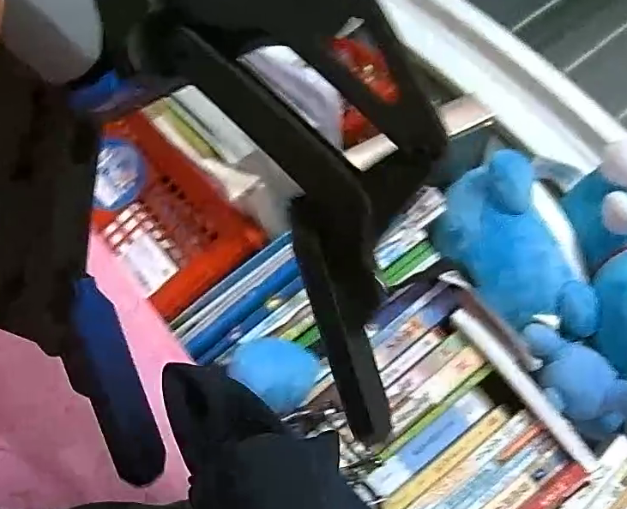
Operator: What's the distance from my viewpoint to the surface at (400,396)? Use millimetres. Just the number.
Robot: 584
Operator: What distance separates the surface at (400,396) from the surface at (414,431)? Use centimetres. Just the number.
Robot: 3.6
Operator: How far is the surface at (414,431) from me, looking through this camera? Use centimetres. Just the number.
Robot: 57.9
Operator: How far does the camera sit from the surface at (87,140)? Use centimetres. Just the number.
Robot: 15.8
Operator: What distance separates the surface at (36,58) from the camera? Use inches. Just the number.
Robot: 5.2
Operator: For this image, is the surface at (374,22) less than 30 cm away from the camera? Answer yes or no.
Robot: Yes
